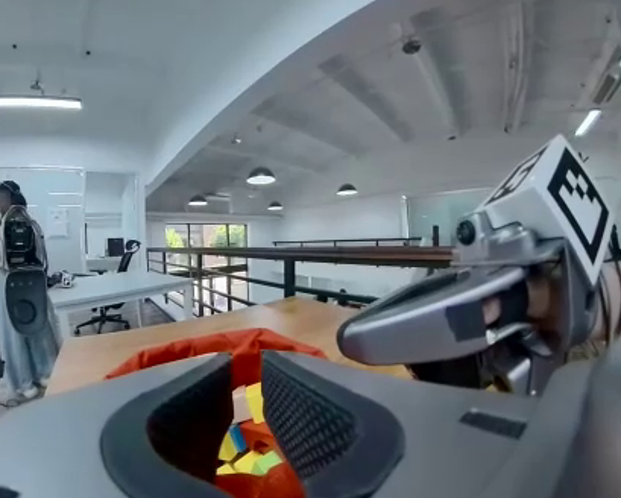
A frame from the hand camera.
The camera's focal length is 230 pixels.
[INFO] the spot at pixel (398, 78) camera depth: 10.2 feet
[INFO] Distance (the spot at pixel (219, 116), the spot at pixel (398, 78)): 9.8 feet
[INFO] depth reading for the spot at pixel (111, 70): 6.1 feet
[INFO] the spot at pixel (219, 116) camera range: 5.5 feet
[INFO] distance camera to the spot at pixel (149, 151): 10.1 feet
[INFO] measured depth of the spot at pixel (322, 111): 12.8 feet
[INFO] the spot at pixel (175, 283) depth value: 4.6 feet
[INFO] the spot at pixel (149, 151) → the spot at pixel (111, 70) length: 4.8 feet
